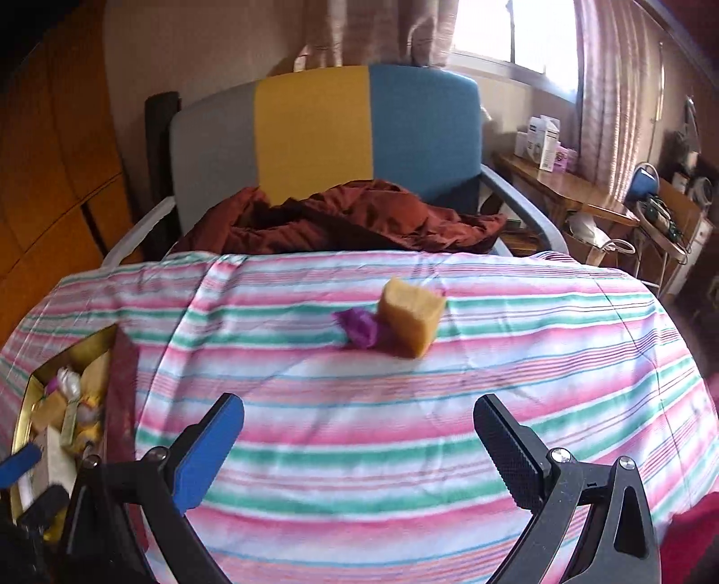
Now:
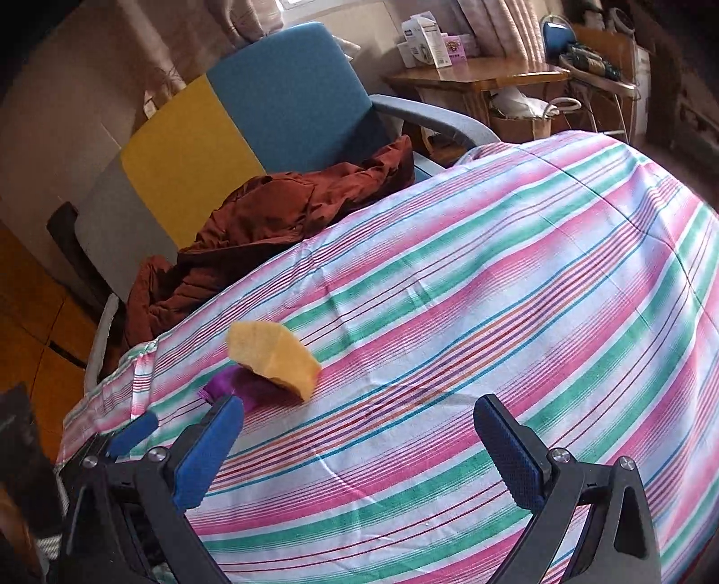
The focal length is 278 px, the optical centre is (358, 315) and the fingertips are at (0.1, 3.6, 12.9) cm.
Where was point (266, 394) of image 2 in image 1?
[383, 342]
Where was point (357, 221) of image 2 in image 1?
[468, 260]
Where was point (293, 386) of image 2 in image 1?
[420, 343]
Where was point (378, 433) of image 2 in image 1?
[468, 395]
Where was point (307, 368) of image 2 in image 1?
[433, 334]
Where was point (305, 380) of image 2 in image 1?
[427, 344]
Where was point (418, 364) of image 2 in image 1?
[499, 363]
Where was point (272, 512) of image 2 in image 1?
[362, 433]
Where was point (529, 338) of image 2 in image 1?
[562, 376]
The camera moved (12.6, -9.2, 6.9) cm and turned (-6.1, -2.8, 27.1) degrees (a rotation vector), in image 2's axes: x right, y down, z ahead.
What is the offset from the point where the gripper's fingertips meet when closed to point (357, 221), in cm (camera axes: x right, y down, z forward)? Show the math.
Match in image 1: (468, 260)
Lens distortion: too large to triangulate
Depth ≈ 31.6 cm
Right of the camera ≈ -0.1 cm
Down from the camera ≈ -11.1 cm
From the fingertips = (right, down, depth) − fingertips = (-0.1, -11.1, 31.6) − (0.1, 3.6, 12.9) = (-0.2, -14.7, 18.7) cm
Between the fingers? no
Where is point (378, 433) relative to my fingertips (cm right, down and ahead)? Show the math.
Match in image 1: (468, 395)
Lens distortion: small
With the camera's turn undone = (468, 395) rotated by (6.1, 2.8, -27.1) degrees = (500, 304)
Shift in y = 304 − 433 = -129 px
Pixels from centre = 304 − 315 = -11 px
Depth = (focal length × move down − pixels from centre × move ahead) / shift = (278 × (-9.2) − (-11) × 6.9) / (-129) = (-2557.6 − (-75.9)) / (-129) = -2481.7 / (-129) = 19.2 cm
Right of the camera ≈ 1.5 cm
Down from the camera ≈ 8.7 cm
From the fingertips = (right, down, depth) − fingertips = (1.5, 8.7, 19.2) − (0.1, 3.6, 12.9) = (1.4, 5.1, 6.3) cm
Between the fingers? no
